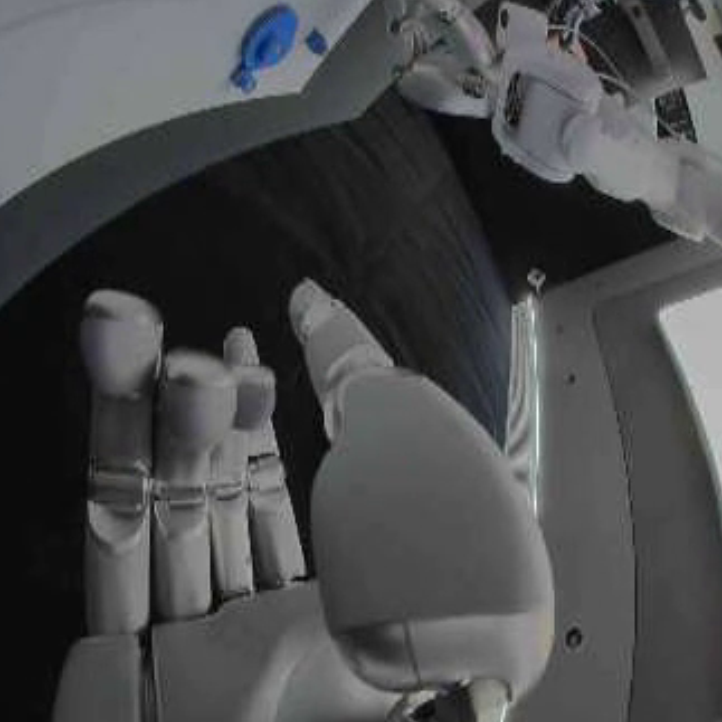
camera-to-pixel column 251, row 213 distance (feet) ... 2.7
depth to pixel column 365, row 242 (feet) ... 4.1
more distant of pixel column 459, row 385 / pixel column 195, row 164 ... pixel column 459, row 385
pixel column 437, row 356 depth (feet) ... 4.9
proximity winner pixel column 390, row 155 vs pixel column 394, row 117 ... pixel column 390, row 155
